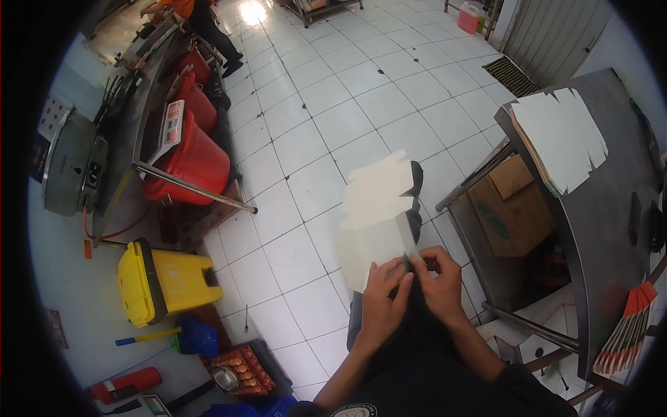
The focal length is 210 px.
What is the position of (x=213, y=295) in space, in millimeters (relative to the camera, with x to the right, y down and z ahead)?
(-910, 563, 1038)

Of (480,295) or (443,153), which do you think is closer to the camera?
(480,295)

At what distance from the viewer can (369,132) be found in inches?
47.43

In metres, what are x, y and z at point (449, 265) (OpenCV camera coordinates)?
(0.143, 0.090, 0.300)

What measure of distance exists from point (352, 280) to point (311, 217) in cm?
75.6

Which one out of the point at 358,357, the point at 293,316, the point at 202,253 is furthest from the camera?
the point at 202,253

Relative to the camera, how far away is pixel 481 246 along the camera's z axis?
848 millimetres

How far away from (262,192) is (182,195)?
20.95 inches

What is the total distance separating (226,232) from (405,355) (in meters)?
1.258

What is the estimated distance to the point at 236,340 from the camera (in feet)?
3.391

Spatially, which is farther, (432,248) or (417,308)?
(417,308)

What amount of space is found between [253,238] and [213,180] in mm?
423

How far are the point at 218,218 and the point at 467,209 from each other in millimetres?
1364

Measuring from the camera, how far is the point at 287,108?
1336 millimetres

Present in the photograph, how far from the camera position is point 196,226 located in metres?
1.062

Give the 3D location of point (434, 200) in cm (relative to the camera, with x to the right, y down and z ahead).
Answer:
(40.7, -3.7, 107.2)

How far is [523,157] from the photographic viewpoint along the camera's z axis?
0.288 meters

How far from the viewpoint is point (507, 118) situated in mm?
281

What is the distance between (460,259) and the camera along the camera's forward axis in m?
0.971

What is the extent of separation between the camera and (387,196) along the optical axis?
0.420 meters

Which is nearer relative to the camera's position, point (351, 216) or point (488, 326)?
point (351, 216)

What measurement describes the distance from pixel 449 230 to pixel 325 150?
81.6 centimetres

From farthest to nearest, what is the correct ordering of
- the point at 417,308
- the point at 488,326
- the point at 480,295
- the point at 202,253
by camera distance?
the point at 202,253 > the point at 480,295 > the point at 488,326 > the point at 417,308
